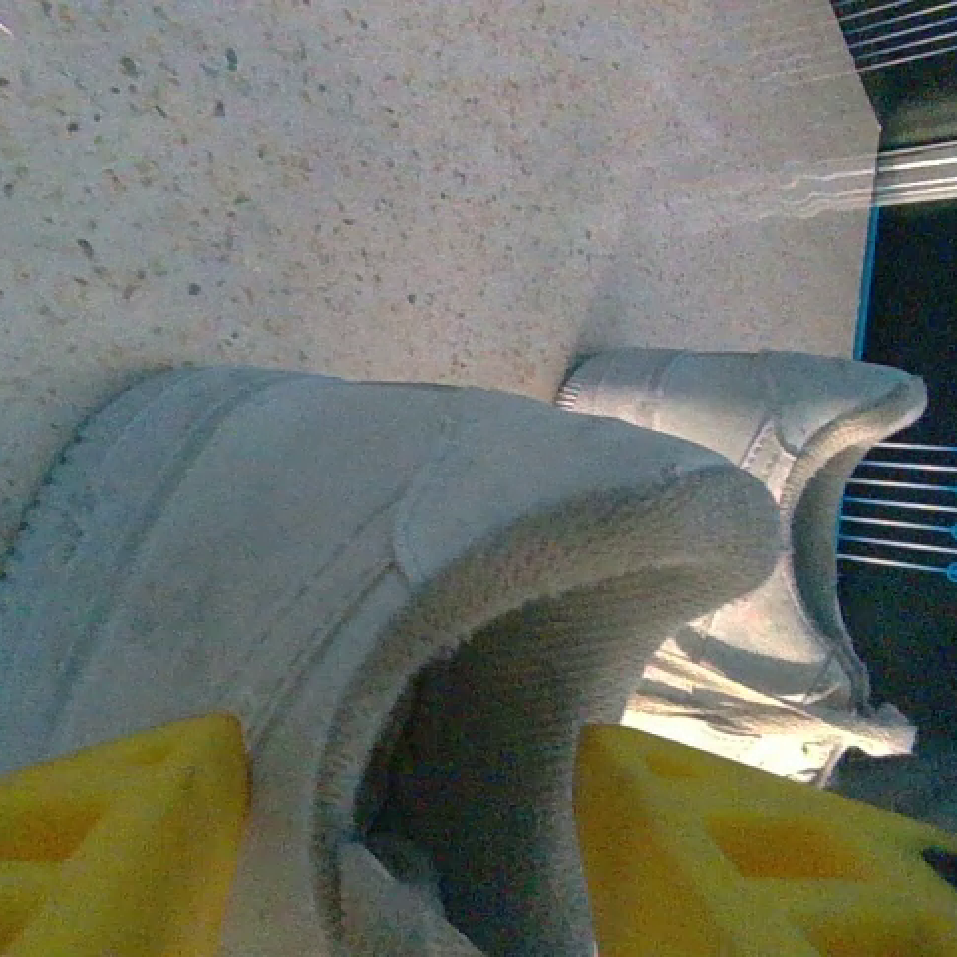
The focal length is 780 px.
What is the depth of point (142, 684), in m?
0.11
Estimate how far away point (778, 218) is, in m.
0.48
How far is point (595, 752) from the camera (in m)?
0.08
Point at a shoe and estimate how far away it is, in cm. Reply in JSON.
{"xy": [411, 579], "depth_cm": 8.4}
